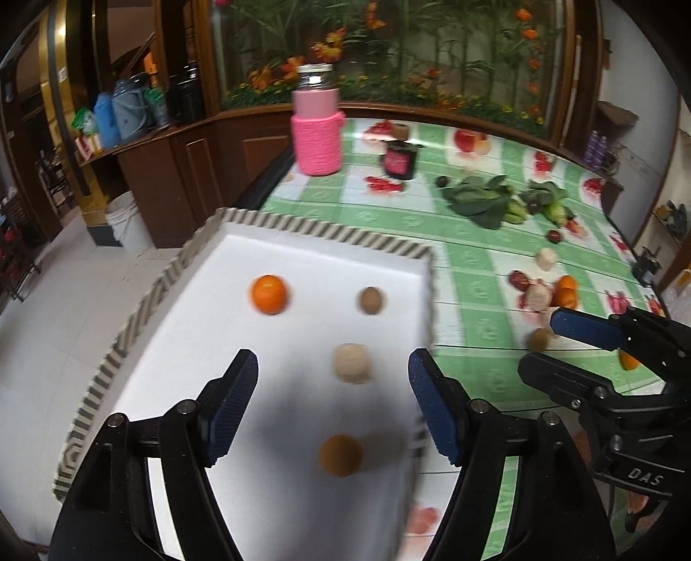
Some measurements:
Prompt: How far off is the brown round fruit at 341,452 from whoever took this picture, in centimetres? Roughly is fine.
Response: 14

Prompt: Is the beige chunk at 351,361 more than 1 centimetre in width? Write 1 for yes and 0 for no.
Response: 1

Prompt: I'd like the distance from the camera to the beige chunk at 351,361. (Unit: centimetres) Roughly is fine.
Response: 18

